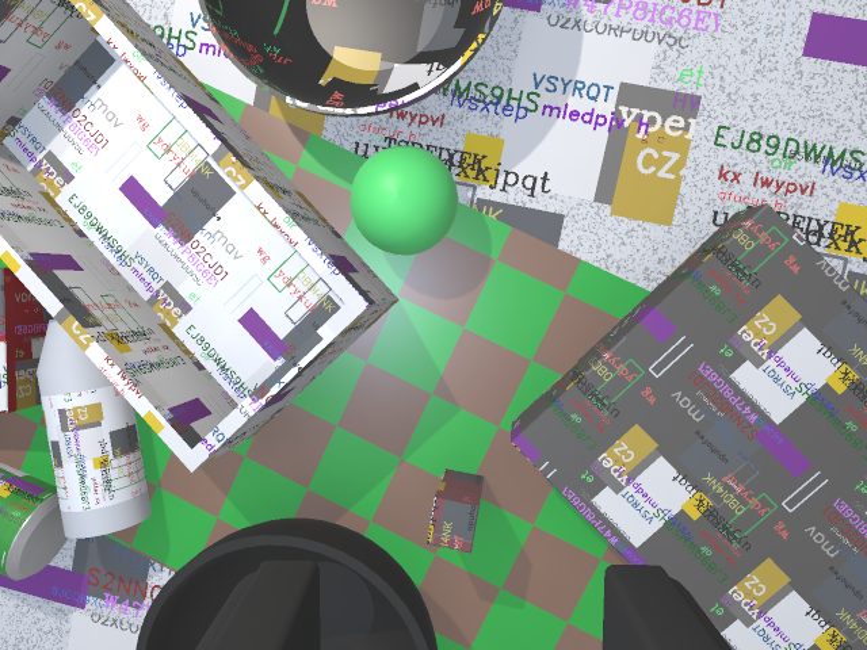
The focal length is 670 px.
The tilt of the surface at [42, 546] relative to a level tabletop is 90 deg.
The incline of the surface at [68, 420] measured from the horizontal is 6 deg.
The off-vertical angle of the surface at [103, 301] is 0 deg.
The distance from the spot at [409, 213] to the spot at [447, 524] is 6.1 inches.
